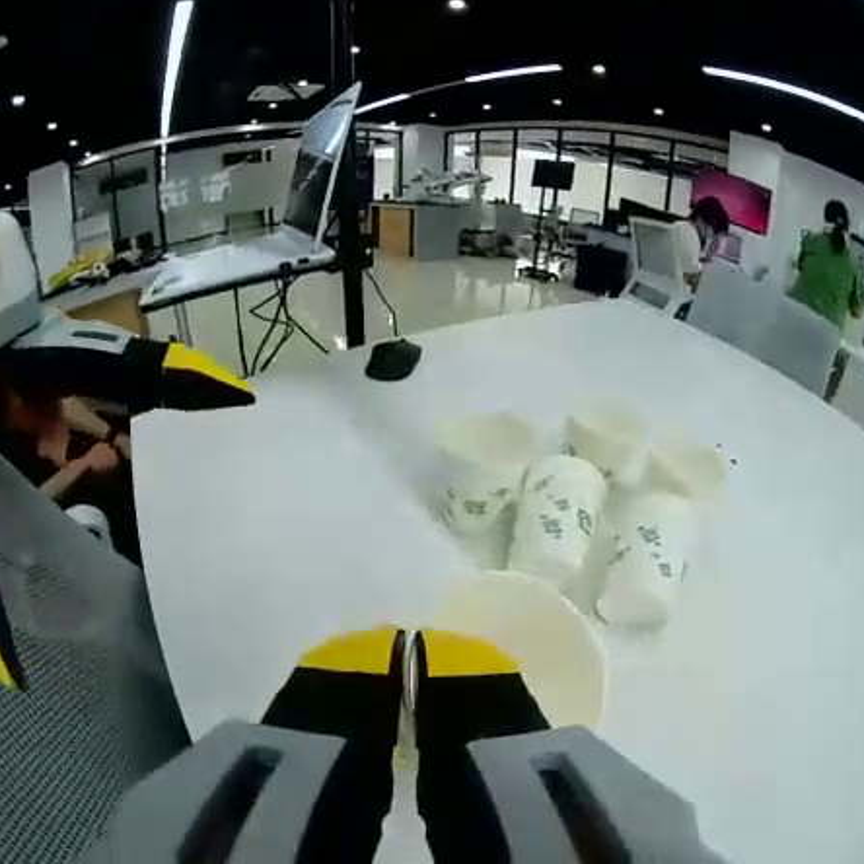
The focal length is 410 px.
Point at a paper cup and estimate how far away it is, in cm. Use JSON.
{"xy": [487, 450], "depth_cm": 28.5}
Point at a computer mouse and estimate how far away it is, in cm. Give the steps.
Pixel: (392, 359)
Edges: (370, 360), (419, 360)
Size in pixels = 419 - 370 = 49 px
Real size ≈ 6.7 cm
Distance = focal length · real size / size in pixels = 410 · 6.7 / 49 = 56.1 cm
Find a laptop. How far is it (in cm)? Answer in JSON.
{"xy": [189, 281], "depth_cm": 48.4}
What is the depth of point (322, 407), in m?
0.482
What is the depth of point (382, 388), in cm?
52.3
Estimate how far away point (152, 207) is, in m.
4.566
